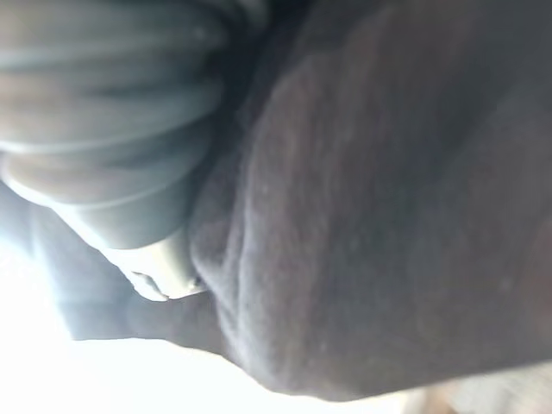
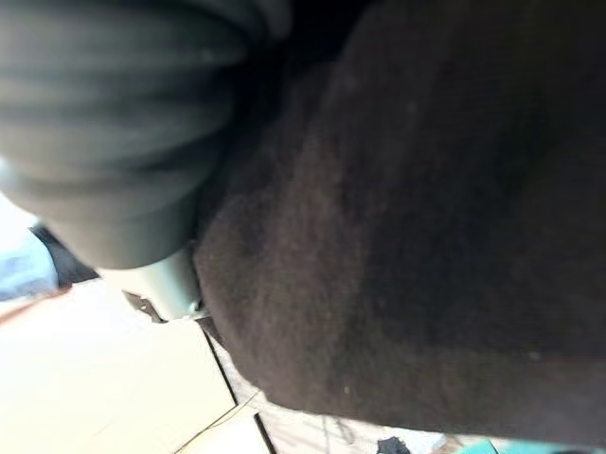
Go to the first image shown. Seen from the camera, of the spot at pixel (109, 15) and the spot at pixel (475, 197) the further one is the spot at pixel (475, 197).
